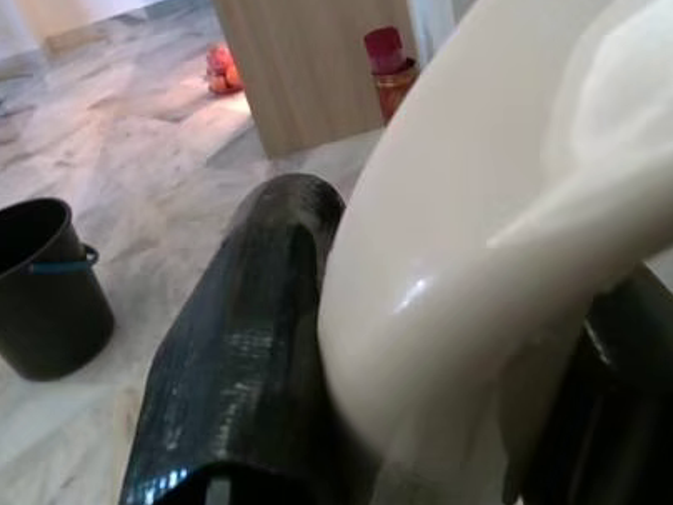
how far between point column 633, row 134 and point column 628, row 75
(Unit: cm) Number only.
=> 0.6
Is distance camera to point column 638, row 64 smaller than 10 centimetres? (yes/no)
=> yes
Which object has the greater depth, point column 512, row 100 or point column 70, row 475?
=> point column 70, row 475
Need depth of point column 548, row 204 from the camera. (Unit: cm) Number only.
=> 7.2
